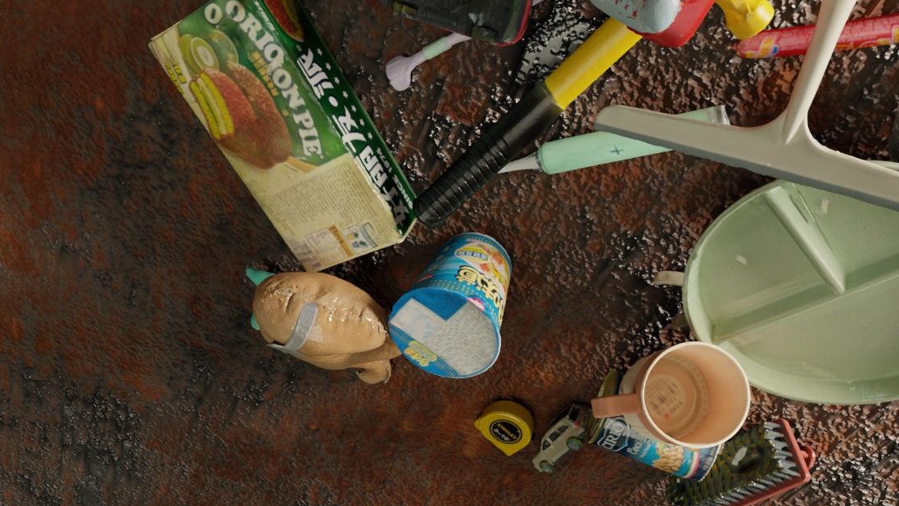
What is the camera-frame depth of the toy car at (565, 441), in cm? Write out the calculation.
Edges: (584, 405), (543, 472)
Actual size across the line of sight ≈ 8.2 cm
Size in the image = √((584 - 543)² + (472 - 405)²) = 79 px
Focal length ≈ 750 px
Depth = focal length · actual size / size in the image = 750 · 8.2 / 79 = 77.8 cm
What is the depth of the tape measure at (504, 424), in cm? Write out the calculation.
Edges: (485, 407), (528, 444)
Actual size across the line of sight ≈ 6.0 cm
Size in the image = √((528 - 485)² + (444 - 407)²) = 57 px
Depth = focal length · actual size / size in the image = 750 · 6.0 / 57 = 78.9 cm
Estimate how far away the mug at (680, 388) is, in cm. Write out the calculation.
Edges: (591, 401), (750, 400)
Actual size across the line of sight ≈ 13.4 cm
Size in the image = √((750 - 591)² + (401 - 400)²) = 159 px
Depth = focal length · actual size / size in the image = 750 · 13.4 / 159 = 63.2 cm
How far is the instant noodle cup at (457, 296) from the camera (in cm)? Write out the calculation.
Edges: (455, 236), (455, 379)
Actual size across the line of sight ≈ 12.7 cm
Size in the image = 379 - 236 = 143 px
Depth = focal length · actual size / size in the image = 750 · 12.7 / 143 = 66.6 cm
